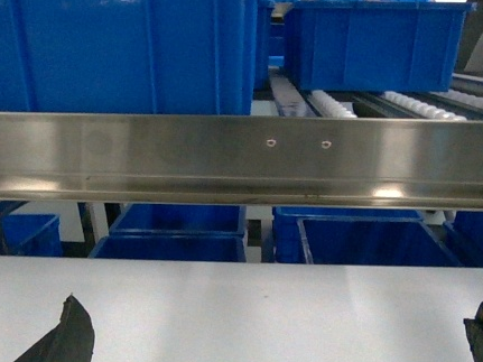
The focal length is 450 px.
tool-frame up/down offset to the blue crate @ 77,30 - 7 millimeters up
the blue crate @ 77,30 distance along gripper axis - 409 millimeters
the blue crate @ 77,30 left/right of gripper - Left
